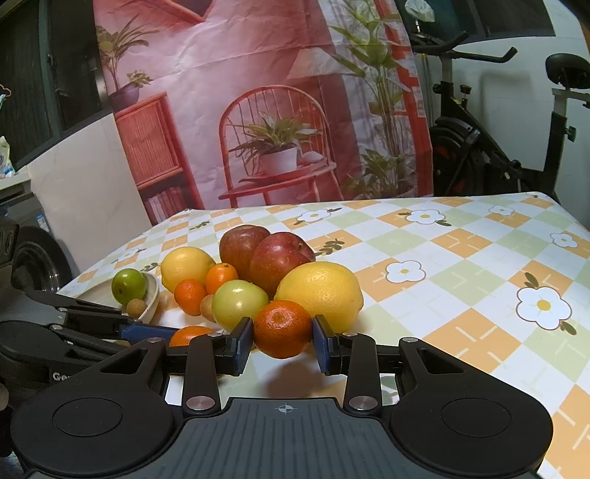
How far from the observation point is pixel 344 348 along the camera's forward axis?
0.10m

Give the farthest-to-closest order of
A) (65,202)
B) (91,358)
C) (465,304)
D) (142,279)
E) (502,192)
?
(65,202) > (502,192) > (142,279) > (465,304) > (91,358)

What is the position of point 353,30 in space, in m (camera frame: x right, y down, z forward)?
(0.249, -0.861, 0.873)

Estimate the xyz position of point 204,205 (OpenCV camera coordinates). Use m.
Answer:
(-0.326, -0.126, 0.961)

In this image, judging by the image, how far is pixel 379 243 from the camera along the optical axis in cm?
31.4

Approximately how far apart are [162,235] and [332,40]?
37.27 inches

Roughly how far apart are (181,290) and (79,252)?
130.6cm

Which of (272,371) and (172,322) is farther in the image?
(172,322)

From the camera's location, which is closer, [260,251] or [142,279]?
[260,251]

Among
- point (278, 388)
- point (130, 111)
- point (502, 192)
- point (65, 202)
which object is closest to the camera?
point (278, 388)

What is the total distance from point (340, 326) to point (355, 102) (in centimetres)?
103.7

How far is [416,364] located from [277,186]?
0.98 meters

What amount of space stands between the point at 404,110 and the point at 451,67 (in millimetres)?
340

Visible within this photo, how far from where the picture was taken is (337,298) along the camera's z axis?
175 millimetres

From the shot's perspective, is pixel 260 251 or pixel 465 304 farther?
pixel 260 251

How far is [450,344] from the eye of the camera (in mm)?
156

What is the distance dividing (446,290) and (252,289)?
163 mm

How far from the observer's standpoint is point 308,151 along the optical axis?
1008 mm

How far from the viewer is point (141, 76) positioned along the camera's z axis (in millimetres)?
729

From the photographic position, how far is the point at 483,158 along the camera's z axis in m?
0.97

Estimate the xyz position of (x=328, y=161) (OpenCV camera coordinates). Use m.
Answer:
(0.132, -0.306, 1.044)

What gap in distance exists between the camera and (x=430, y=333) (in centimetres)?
17.2

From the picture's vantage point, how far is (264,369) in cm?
18.1
